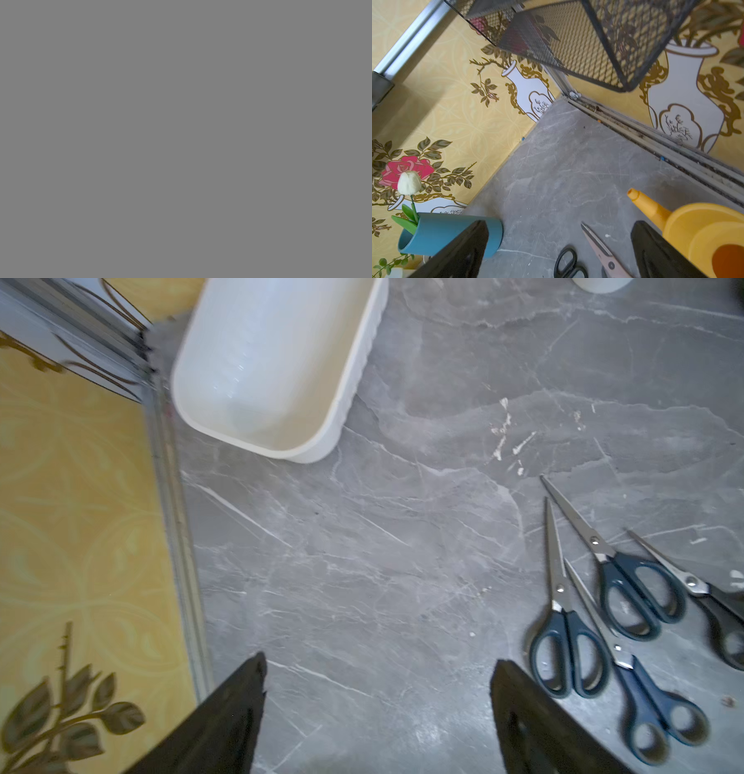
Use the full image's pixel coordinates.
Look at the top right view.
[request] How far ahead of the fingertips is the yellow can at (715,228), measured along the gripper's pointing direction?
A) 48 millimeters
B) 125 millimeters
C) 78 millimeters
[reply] A
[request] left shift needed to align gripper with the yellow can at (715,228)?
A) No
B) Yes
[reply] A
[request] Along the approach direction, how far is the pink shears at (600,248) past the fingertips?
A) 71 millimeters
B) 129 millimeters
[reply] B
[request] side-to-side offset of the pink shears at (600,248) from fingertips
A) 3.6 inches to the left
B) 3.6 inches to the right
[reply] B
